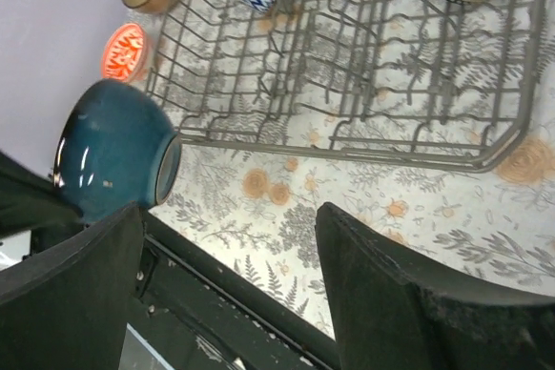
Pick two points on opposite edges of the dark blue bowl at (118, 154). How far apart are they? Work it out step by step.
Real size: about 8.8 cm
Edges: (61, 136), (174, 178)
Apparent size = sqrt((174 - 61)^2 + (178 - 136)^2) = 121 px
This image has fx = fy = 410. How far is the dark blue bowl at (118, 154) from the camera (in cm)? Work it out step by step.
Distance from the camera = focal length * real size / apparent size = 410 * 8.8 / 121 = 29.8 cm
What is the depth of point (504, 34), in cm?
39.0
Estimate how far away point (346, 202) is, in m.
0.46
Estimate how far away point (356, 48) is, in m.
0.49
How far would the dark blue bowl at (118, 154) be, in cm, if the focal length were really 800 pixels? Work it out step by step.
Distance from the camera = focal length * real size / apparent size = 800 * 8.8 / 121 = 58.2 cm
